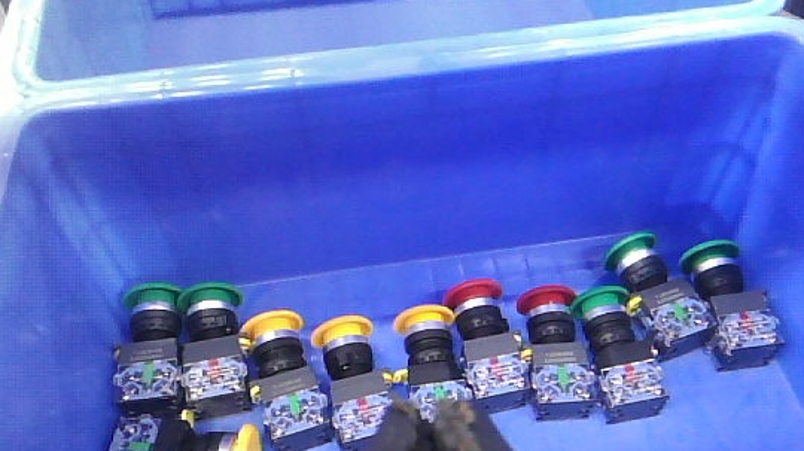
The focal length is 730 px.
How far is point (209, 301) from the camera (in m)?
0.439
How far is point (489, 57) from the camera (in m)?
0.379
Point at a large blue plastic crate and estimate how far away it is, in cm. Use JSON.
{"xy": [103, 23], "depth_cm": 51.9}
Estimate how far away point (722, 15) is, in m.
0.403
